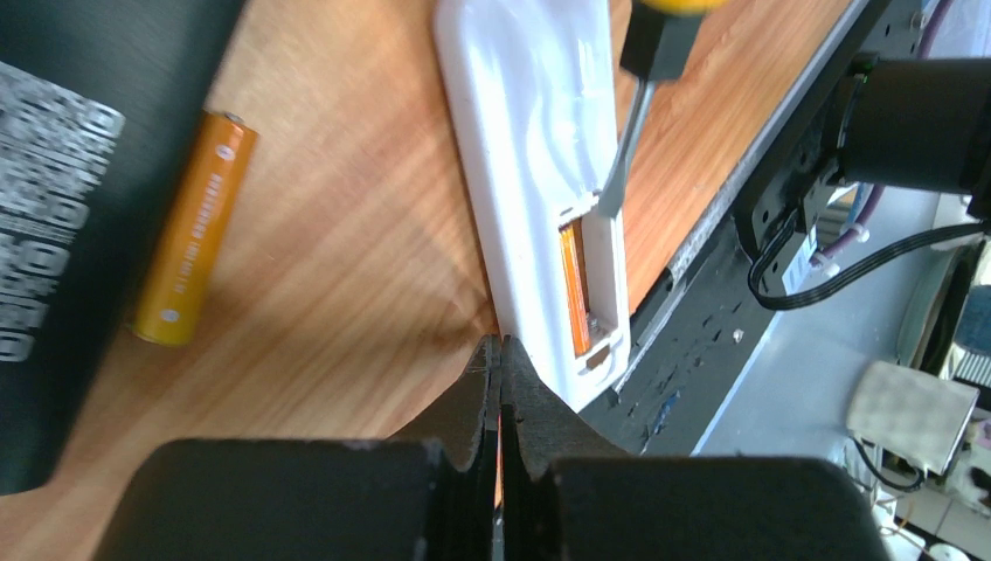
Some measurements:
- Actual length of the orange battery @ <173, 291>, please.
- about 1.7 inches
- camera to the screwdriver @ <672, 23> distance pls
- about 3.4 inches
- Estimate the real-world distance between the screwdriver @ <672, 23> and the orange battery @ <173, 291>.
- about 3.9 inches
- Give me the depth of the orange battery @ <173, 291>.
- about 3.5 inches
